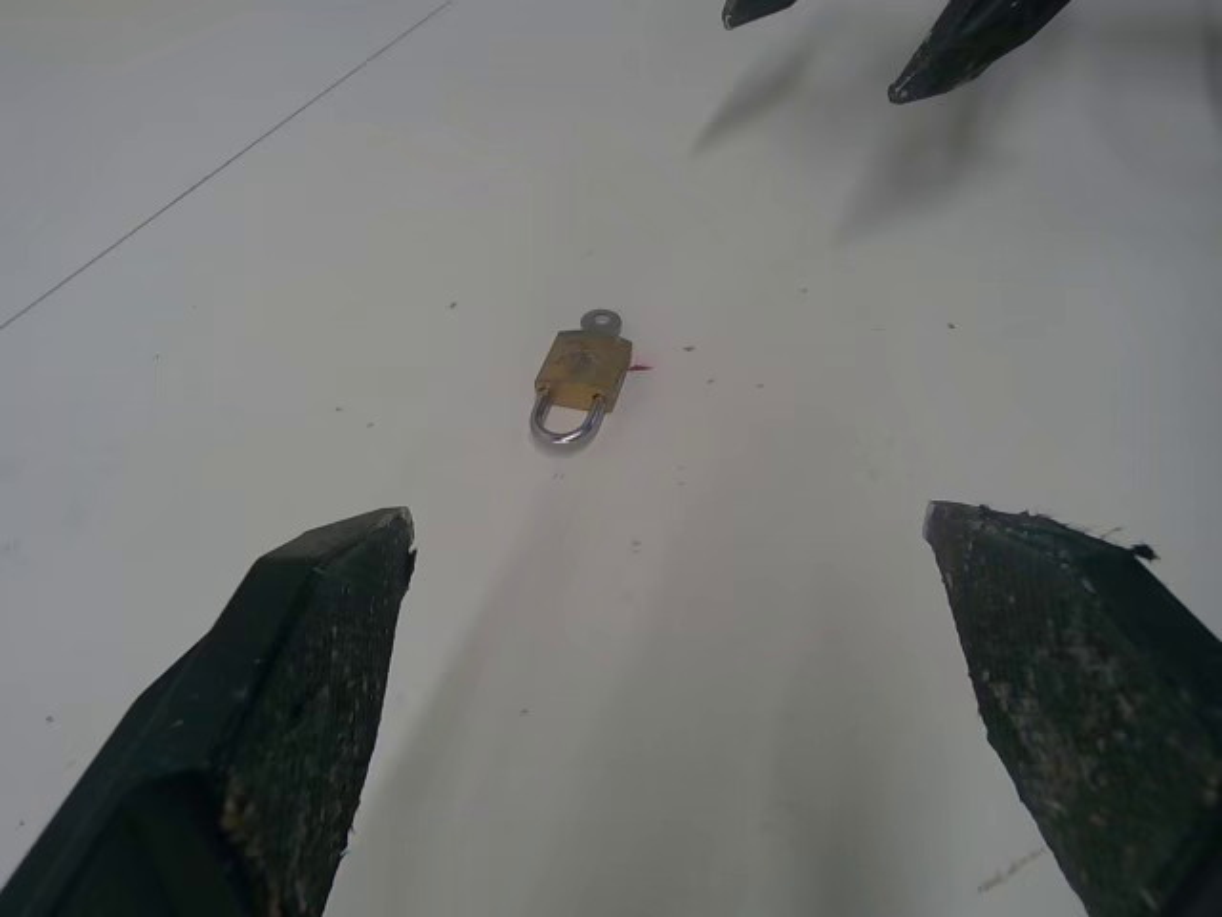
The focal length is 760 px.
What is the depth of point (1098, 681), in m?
0.069
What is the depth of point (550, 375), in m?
0.218
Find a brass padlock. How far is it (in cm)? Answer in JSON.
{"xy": [587, 362], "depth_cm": 21.9}
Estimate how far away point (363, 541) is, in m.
0.085
